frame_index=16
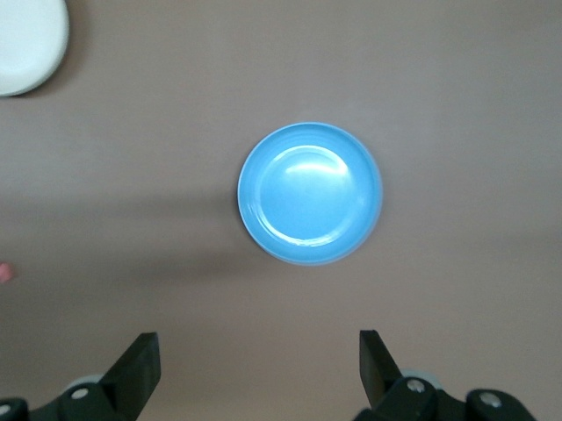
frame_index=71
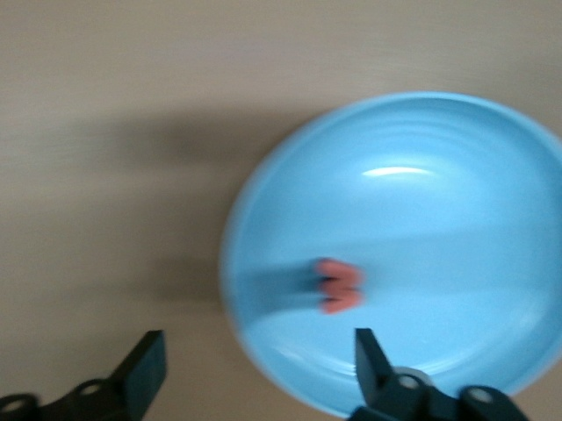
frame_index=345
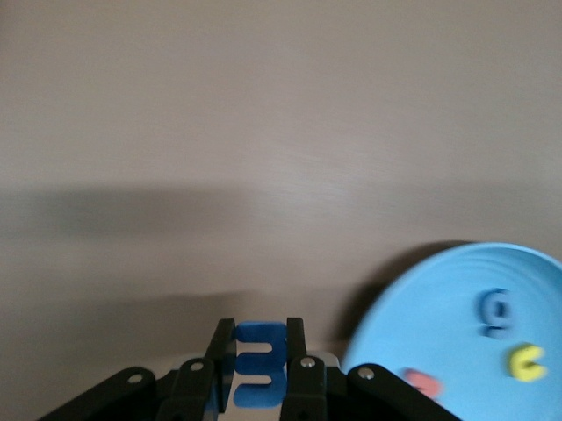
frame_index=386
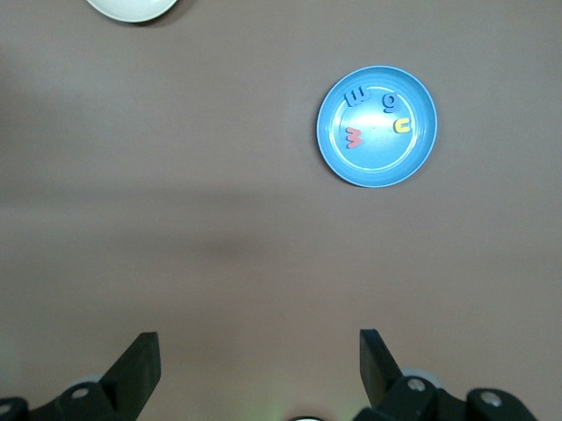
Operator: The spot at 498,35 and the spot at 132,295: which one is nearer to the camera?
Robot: The spot at 498,35
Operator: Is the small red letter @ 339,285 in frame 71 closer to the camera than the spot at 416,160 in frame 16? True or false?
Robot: True
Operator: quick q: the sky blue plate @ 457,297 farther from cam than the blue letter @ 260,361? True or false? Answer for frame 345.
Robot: True
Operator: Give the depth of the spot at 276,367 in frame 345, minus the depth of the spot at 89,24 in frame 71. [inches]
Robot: -1.2 inches
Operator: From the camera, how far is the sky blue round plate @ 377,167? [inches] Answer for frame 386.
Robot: Approximately 23.1 inches
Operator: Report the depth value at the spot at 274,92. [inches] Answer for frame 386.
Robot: Approximately 22.8 inches
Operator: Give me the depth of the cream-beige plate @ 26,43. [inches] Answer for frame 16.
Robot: Approximately 18.0 inches
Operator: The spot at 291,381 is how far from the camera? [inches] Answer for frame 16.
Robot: Approximately 20.8 inches
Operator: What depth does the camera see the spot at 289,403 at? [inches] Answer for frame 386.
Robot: Approximately 26.7 inches
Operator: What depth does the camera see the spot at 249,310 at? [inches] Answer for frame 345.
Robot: Approximately 8.6 inches
